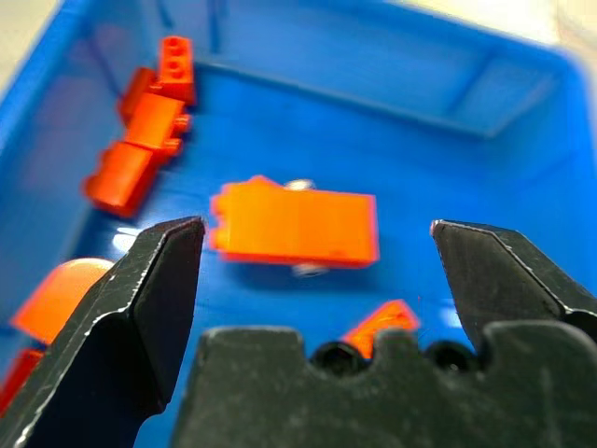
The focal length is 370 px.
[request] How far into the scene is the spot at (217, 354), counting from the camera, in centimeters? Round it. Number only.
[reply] 5
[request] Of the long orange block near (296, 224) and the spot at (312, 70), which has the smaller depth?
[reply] long orange block near (296, 224)
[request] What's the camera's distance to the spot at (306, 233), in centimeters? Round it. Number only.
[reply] 15
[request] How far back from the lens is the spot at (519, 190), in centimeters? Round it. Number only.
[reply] 19
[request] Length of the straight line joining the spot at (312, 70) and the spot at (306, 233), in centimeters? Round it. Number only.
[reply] 10
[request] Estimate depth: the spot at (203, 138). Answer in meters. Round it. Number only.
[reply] 0.19
